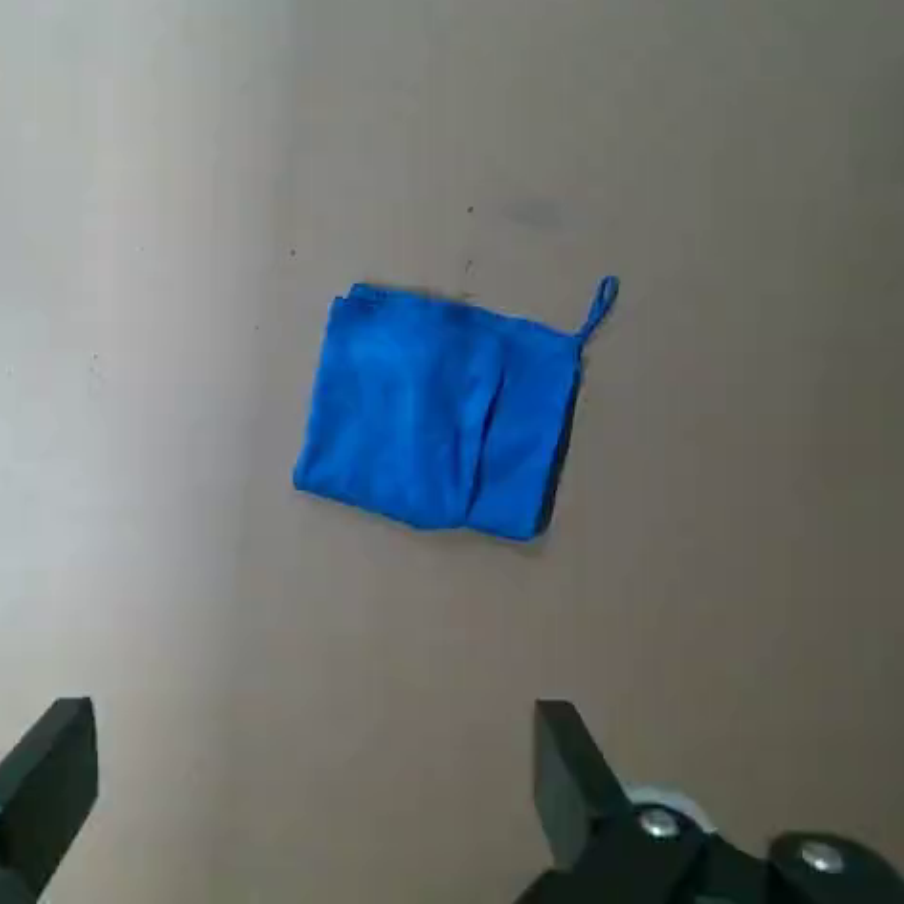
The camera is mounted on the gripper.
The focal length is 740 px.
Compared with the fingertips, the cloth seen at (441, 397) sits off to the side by 61 mm right.
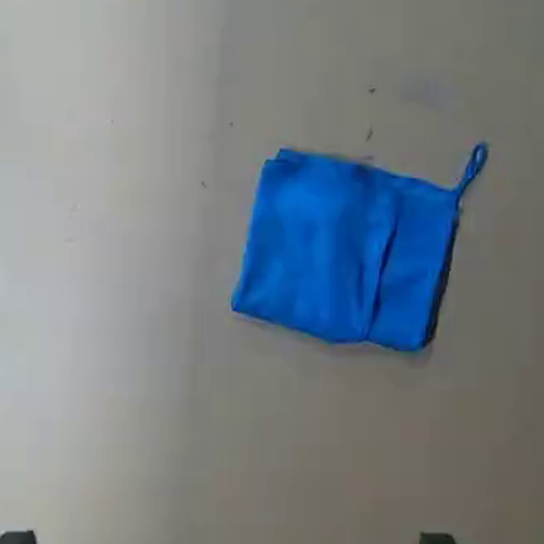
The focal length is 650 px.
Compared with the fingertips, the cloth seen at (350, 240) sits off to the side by 76 mm right.
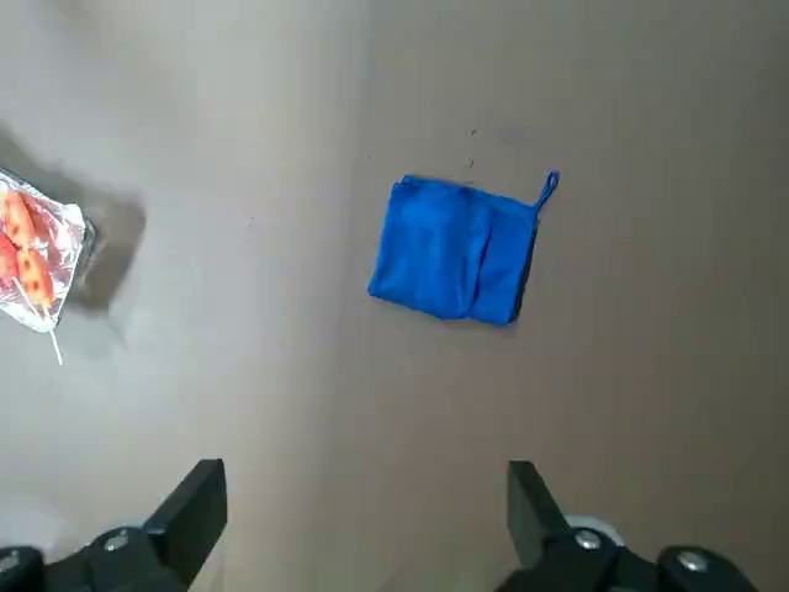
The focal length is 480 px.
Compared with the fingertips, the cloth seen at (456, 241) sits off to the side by 76 mm right.
